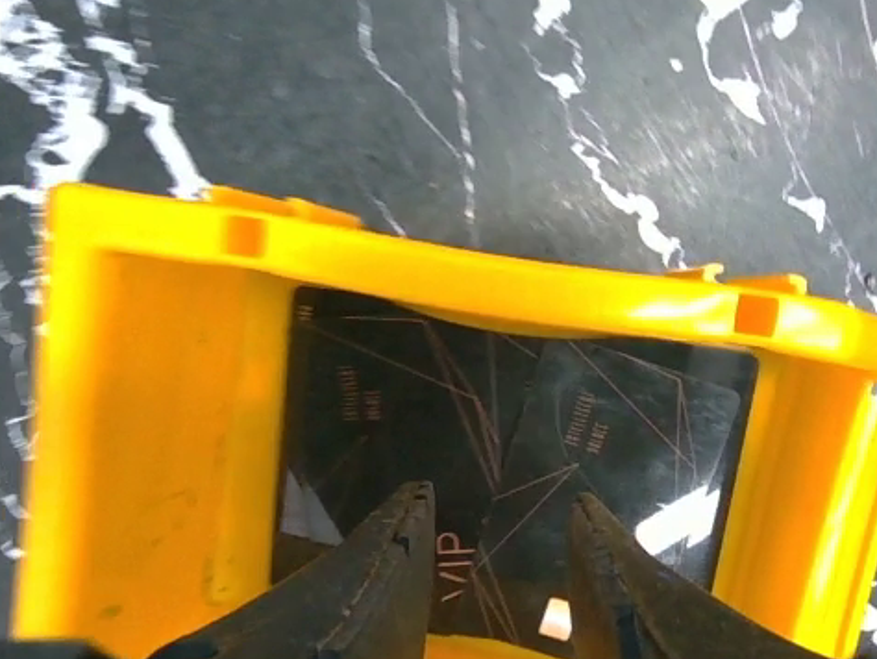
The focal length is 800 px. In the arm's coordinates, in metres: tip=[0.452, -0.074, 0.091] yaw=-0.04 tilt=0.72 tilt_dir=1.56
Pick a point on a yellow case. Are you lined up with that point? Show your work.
Yellow case: pixel (187, 393)
Going straight down, the gripper lands at: (506, 436)
Error right in the image: about -0.074 m
Error up in the image: about 0.015 m
Image right, in the arm's axes = (cos(yaw), sin(yaw)) = (cos(-0.04), sin(-0.04)) = (0.999, -0.040)
Image up, in the arm's axes = (-sin(yaw), cos(yaw)) = (0.040, 0.999)
Move = error right * image right + error up * image up = -0.074 * (0.999, -0.040) + 0.015 * (0.040, 0.999) = (-0.073, 0.018) m
Goal = tip + move = (0.452, -0.074) + (-0.073, 0.018) = (0.379, -0.056) m
Length of the move = sqrt((-0.073)^2 + 0.018^2) = 0.075 m
Lined up (within 0.02 m)? 0.075 >= 0.02, so no
